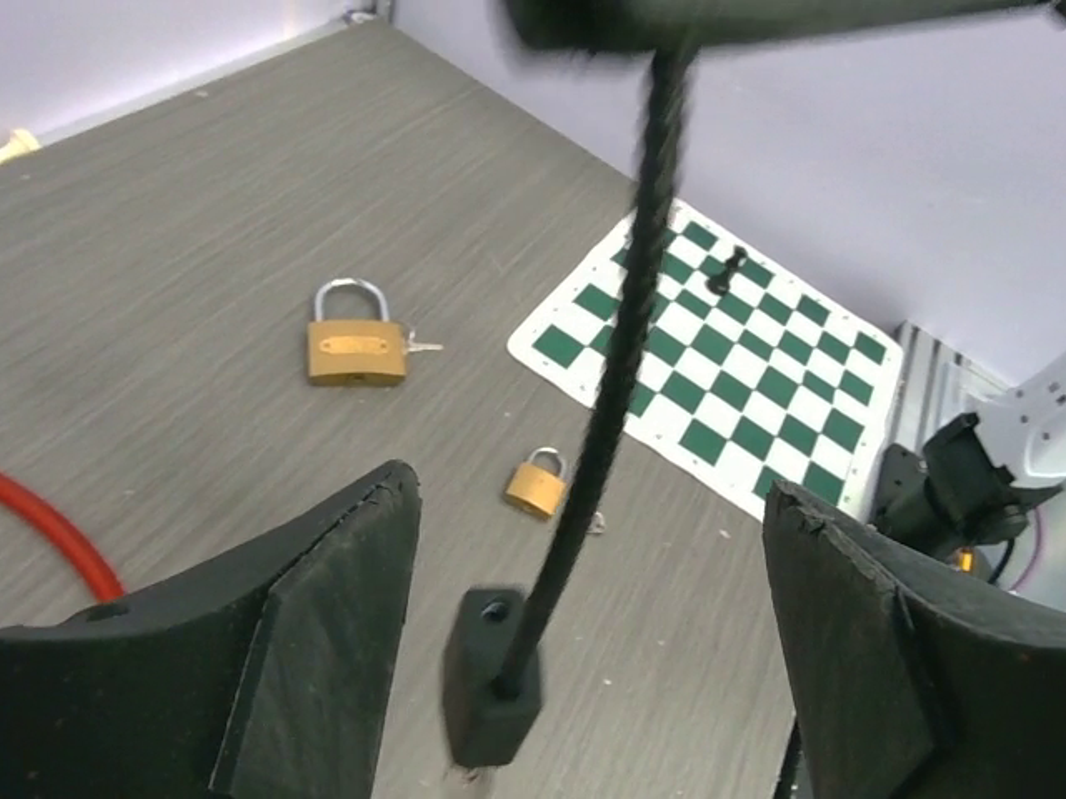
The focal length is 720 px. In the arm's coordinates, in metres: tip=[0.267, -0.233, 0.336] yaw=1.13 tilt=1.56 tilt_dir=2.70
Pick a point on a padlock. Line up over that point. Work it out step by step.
Padlock: pixel (357, 345)
Going straight down, the gripper lands at: (408, 797)
Gap right in the image ≈ -0.089 m
Gap up in the image ≈ 0.287 m
Image right, in the arm's axes = (cos(yaw), sin(yaw)) = (cos(1.13), sin(1.13)) = (0.427, 0.904)
Image up, in the arm's axes = (-sin(yaw), cos(yaw)) = (-0.904, 0.427)
Move = gap right × image right + gap up × image up = -0.089 × (0.427, 0.904) + 0.287 × (-0.904, 0.427) = (-0.297, 0.042) m
Goal = tip + move = (0.267, -0.233) + (-0.297, 0.042) = (-0.030, -0.191) m
Length of the move = √((-0.297)² + 0.042²) = 0.300 m
Lined up before the move (within 0.02 m)? 0.300 ≥ 0.02, so no
